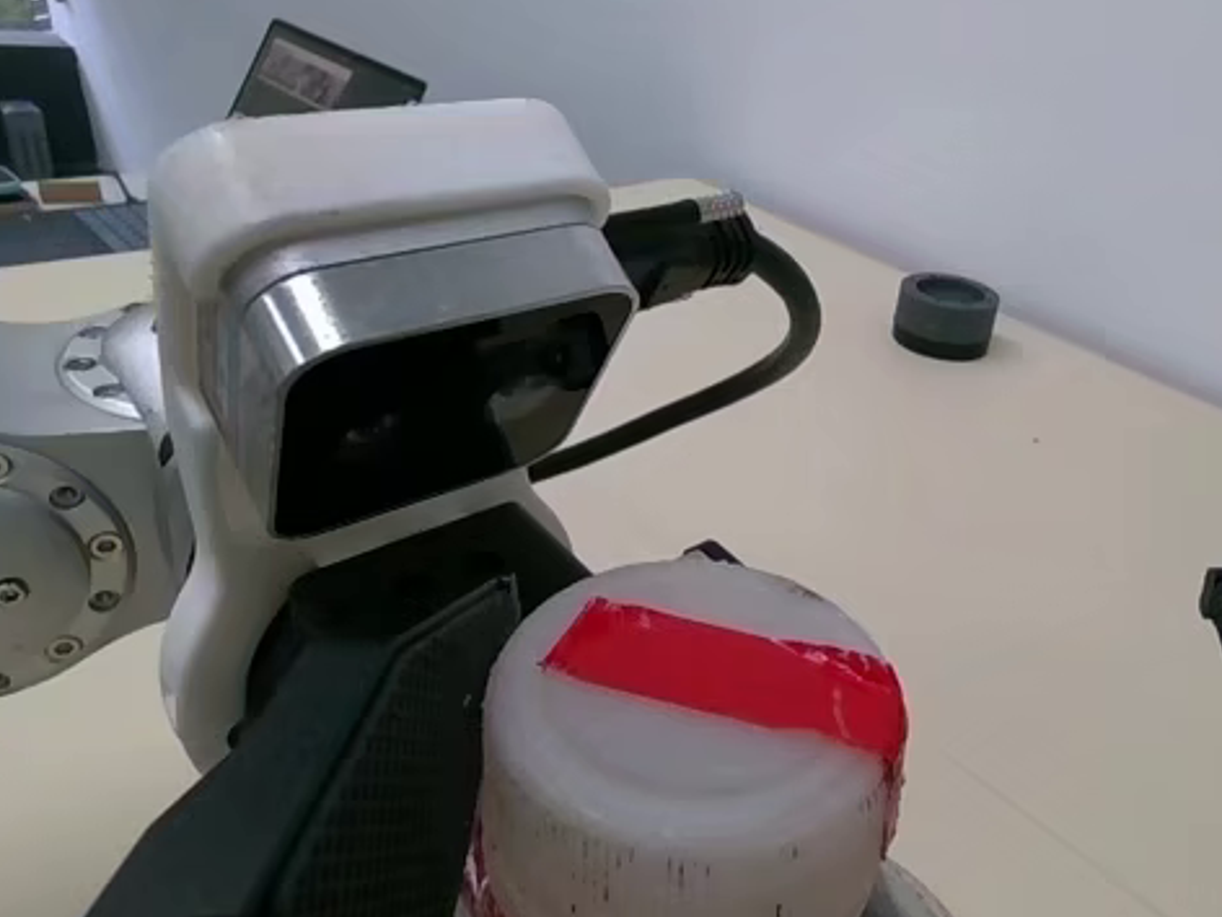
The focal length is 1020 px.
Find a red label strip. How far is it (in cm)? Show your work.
Position in the image: (777, 685)
Edges: (572, 622), (907, 723)
Apparent size = √((907 - 572)² + (723 - 622)²) = 350 px
True size ≈ 3.3 cm
Depth = focal length · true size / apparent size = 1020 · 3.3 / 350 = 9.6 cm
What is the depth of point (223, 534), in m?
0.14
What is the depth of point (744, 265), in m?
0.16
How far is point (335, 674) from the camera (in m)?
0.07
